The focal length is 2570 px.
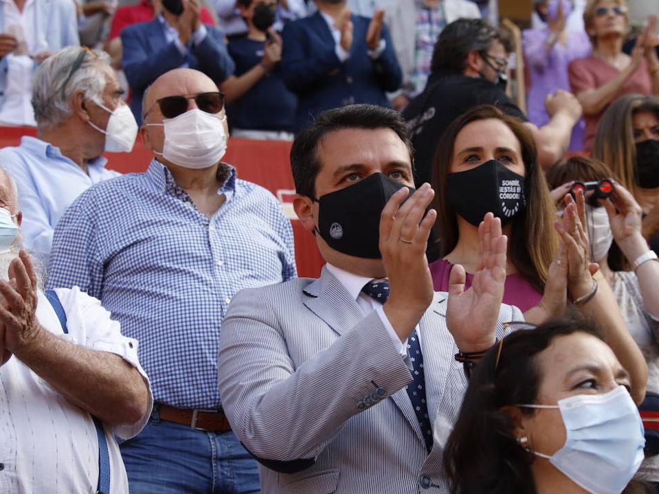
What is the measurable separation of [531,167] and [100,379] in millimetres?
2345

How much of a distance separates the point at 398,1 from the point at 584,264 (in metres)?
13.0

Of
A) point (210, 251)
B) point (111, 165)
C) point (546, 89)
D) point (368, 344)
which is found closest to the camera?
point (368, 344)

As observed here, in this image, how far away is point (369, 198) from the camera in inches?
295

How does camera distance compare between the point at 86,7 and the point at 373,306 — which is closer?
the point at 373,306

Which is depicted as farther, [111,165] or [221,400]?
[111,165]

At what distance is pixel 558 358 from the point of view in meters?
6.51

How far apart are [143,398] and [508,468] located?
6.30 feet

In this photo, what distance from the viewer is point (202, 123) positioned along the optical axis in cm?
1068

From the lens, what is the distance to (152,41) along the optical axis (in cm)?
1669

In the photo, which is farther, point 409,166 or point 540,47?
point 540,47

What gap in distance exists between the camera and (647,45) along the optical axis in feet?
61.1

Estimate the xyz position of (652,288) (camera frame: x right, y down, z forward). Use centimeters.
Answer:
(124, 16, 987)

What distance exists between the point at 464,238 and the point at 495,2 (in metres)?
18.3

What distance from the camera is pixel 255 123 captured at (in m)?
17.5

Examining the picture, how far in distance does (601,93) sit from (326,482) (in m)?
11.3

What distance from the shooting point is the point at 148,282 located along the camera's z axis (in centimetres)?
934

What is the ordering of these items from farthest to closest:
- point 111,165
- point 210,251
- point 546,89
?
point 546,89 → point 111,165 → point 210,251

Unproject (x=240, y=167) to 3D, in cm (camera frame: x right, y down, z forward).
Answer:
(-50, -45, 1463)

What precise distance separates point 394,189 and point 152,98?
363cm

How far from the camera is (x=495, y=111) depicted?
961cm

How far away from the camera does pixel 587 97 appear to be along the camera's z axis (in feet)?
59.1

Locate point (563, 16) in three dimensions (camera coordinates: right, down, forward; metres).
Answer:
(1.95, -1.93, 21.47)
